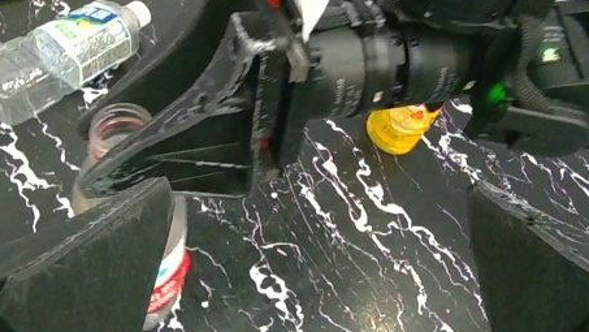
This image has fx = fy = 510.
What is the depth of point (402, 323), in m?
0.505
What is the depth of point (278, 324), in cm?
47.0
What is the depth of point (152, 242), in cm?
13.0
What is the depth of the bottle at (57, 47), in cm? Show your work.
Actual span ~ 7.2 cm
Opposite edges: (45, 22), (78, 87)
Span in pixels = sqrt((78 - 45)**2 + (87 - 22)**2) = 73 px
Distance = focal length * actual span / span in pixels = 510 * 7.2 / 73 = 50.3 cm
